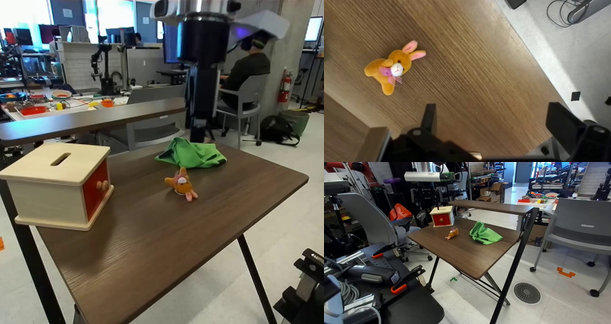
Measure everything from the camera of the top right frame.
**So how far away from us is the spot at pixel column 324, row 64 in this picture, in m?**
Its depth is about 0.303 metres.

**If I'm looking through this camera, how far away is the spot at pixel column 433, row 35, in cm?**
Roughly 31.2 centimetres from the viewpoint.

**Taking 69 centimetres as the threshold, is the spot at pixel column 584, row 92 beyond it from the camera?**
Yes

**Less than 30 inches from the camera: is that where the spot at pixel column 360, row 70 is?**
Yes

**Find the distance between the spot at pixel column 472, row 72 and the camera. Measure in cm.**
The spot at pixel column 472, row 72 sits about 33.9 centimetres away.

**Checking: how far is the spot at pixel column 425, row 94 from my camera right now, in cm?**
Roughly 34.0 centimetres from the viewpoint.

